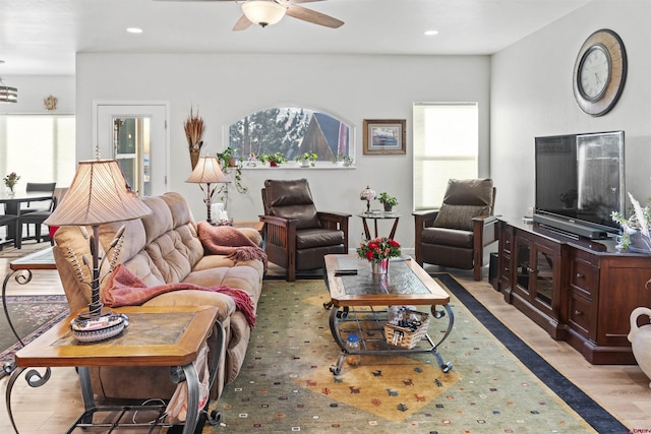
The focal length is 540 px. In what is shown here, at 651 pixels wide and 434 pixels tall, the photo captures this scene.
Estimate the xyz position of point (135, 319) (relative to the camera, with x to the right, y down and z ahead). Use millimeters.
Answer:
(-799, 432, 2258)

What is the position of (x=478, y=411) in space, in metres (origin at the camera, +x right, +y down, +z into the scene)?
(0.76, 0.96, 2.66)

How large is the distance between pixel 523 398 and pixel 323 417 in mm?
1058

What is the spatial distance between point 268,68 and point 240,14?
1.79 metres

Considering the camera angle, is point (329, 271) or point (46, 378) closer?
point (46, 378)

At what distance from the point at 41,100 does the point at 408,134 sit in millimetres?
5886

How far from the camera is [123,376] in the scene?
257 centimetres

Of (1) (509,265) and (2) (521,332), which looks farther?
(1) (509,265)

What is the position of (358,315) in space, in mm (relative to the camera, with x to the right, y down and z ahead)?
(257, 767, 4172)

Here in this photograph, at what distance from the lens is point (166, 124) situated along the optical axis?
262 inches

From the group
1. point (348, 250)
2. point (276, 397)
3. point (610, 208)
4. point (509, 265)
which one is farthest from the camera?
point (348, 250)

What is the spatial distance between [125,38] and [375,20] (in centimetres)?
274

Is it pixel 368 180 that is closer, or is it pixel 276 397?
pixel 276 397

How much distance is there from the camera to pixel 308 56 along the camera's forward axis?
21.9 feet

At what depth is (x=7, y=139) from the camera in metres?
8.63

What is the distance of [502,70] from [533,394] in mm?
4546

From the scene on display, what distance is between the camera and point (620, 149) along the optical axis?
136 inches

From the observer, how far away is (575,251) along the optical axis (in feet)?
11.7

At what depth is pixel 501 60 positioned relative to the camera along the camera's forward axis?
6398 mm

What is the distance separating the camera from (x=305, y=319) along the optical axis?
420 cm

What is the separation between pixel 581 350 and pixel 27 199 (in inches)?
272

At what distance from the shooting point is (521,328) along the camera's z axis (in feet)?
13.1

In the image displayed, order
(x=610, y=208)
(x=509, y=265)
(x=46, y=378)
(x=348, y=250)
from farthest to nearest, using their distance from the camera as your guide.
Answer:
(x=348, y=250)
(x=509, y=265)
(x=610, y=208)
(x=46, y=378)
